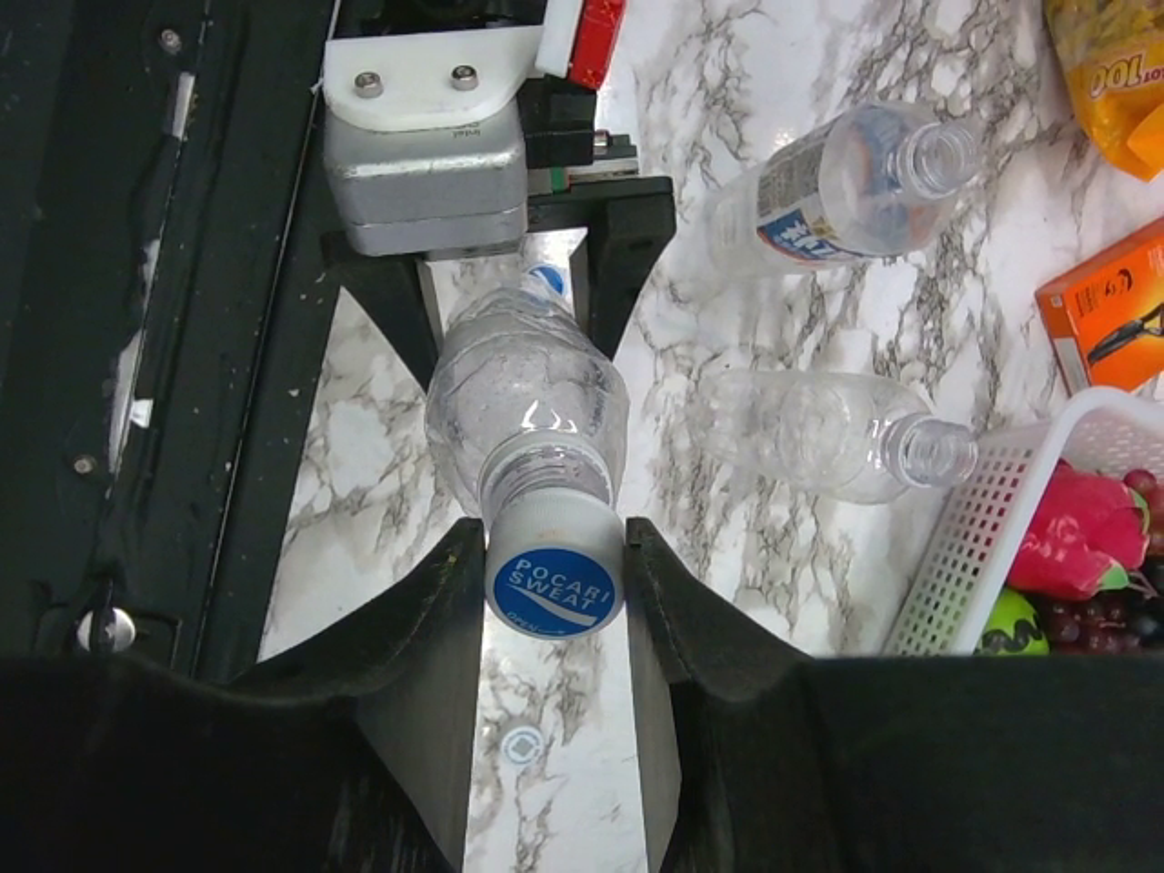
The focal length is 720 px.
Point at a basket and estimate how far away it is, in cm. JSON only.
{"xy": [1110, 431], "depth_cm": 46.5}
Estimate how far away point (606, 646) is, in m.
0.489
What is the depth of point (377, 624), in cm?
9.0
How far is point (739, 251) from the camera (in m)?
0.435
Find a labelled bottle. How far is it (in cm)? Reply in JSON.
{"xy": [528, 410], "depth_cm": 17.6}
